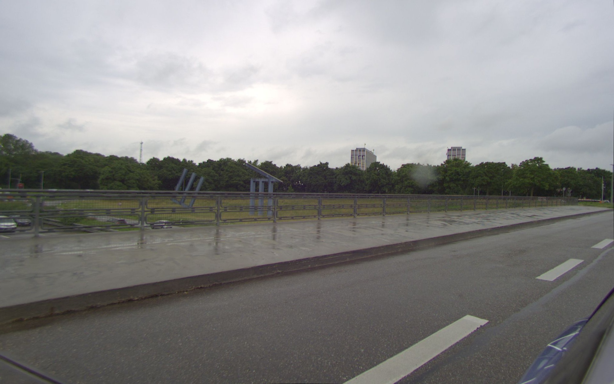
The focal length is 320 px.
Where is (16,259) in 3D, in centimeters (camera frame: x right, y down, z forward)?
(-479, 113, 531)

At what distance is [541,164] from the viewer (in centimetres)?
7097

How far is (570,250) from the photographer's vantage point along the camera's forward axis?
8.85 meters

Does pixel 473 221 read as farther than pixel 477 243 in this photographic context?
Yes

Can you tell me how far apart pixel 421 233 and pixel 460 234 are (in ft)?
5.38

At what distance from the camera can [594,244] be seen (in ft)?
32.3

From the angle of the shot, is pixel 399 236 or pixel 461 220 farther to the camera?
pixel 461 220

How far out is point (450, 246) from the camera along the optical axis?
30.0 ft

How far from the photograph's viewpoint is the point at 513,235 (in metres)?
11.7

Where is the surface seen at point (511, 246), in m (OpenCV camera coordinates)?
(6.19, 1.66, 9.41)

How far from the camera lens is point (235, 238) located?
8030mm

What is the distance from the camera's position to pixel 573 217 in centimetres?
2206

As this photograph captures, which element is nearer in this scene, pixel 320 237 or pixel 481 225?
pixel 320 237

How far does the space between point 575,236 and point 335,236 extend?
32.2 feet

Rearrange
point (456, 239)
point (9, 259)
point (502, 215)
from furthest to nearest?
1. point (502, 215)
2. point (456, 239)
3. point (9, 259)

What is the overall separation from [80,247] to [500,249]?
1026 centimetres

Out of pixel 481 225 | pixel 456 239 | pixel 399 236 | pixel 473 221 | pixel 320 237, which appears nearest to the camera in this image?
pixel 320 237

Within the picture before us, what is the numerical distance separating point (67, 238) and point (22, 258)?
71.3 inches

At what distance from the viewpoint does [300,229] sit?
998cm

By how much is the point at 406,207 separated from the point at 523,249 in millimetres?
7981

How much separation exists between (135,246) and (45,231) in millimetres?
2414

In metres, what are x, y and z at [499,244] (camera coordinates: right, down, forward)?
(5.99, 1.64, 9.70)

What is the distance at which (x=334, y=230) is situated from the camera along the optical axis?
10019 millimetres
